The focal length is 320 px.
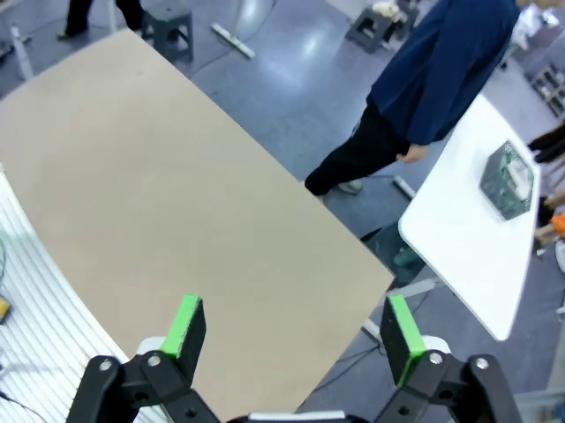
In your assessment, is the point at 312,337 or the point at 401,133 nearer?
the point at 312,337

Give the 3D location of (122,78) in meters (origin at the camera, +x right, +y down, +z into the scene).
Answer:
(-0.484, -0.419, 0.810)

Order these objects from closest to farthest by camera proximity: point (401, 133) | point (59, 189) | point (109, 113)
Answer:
point (59, 189)
point (109, 113)
point (401, 133)

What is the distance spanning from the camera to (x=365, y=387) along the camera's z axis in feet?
5.084

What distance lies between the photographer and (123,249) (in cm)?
64.2

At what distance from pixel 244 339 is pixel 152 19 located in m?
1.959

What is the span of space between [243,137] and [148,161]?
0.263 meters

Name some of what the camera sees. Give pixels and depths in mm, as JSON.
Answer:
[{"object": "basket", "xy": [508, 181], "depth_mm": 989}]

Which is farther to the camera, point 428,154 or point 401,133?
point 428,154

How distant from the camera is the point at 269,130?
202.7cm

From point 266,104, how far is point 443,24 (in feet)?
5.020

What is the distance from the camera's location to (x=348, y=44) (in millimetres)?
2767

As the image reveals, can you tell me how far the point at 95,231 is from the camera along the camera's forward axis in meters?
0.636

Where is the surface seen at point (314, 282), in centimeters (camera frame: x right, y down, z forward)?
(7.3, 15.2, 74.9)

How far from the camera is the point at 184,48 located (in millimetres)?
2096

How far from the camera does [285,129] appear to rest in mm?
2070

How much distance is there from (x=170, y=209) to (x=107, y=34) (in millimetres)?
2302

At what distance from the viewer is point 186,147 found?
78.6 cm
